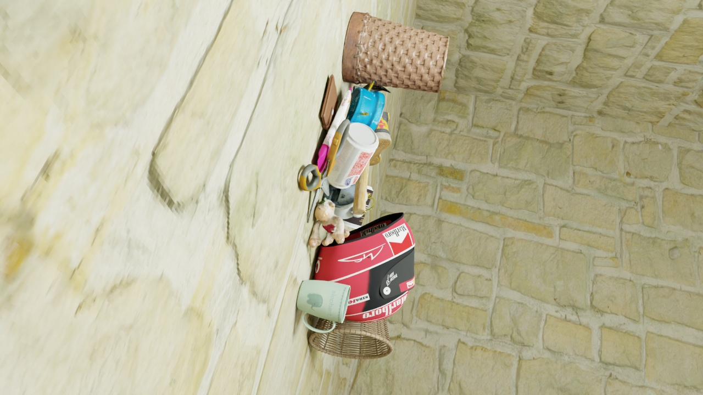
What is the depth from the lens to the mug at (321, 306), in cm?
109.0
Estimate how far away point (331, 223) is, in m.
1.04
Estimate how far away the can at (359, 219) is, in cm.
146.5
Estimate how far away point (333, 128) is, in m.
1.00
